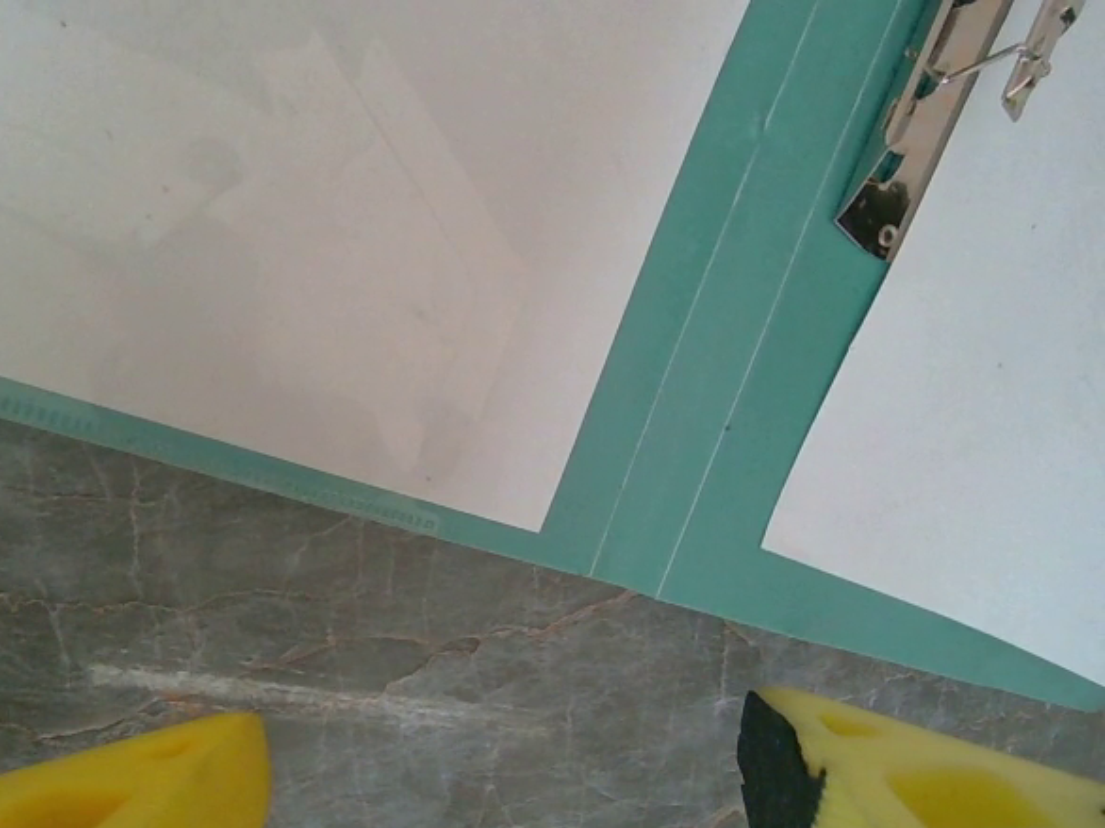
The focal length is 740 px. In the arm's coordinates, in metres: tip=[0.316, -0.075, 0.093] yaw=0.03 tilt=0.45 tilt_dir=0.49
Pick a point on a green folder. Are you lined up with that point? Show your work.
Green folder: pixel (751, 300)
Where the gripper would land: (360, 526)
Error right in the image ~ 0.101 m
Error up in the image ~ 0.045 m
Image right, in the arm's axes = (cos(yaw), sin(yaw)) = (cos(0.03), sin(0.03)) = (1.000, 0.030)
Image up, in the arm's axes = (-sin(yaw), cos(yaw)) = (-0.030, 1.000)
Move = error right * image right + error up * image up = 0.101 * (1.000, 0.030) + 0.045 * (-0.030, 1.000) = (0.100, 0.048) m
Target = tip + move = (0.316, -0.075) + (0.100, 0.048) = (0.416, -0.027) m
Distance to move = sqrt(0.100**2 + 0.048**2) = 0.111 m
Lined up (within 0.02 m)? 0.111 >= 0.02, so no
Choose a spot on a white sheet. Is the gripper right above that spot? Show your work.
White sheet: pixel (947, 481)
Where the gripper would land: (360, 526)
Error right in the image ~ 0.182 m
Error up in the image ~ -0.013 m, after correcting for the viewing angle (in raw pixels, the point is above the landing spot)
Image right, in the arm's axes = (cos(yaw), sin(yaw)) = (cos(0.03), sin(0.03)) = (1.000, 0.030)
Image up, in the arm's axes = (-sin(yaw), cos(yaw)) = (-0.030, 1.000)
Move = error right * image right + error up * image up = 0.182 * (1.000, 0.030) + (-0.013) * (-0.030, 1.000) = (0.182, -0.008) m
Target = tip + move = (0.316, -0.075) + (0.182, -0.008) = (0.498, -0.083) m
Distance to move = sqrt(0.182**2 + (-0.008)**2) = 0.182 m
Lined up (within 0.02 m)? 0.182 >= 0.02, so no
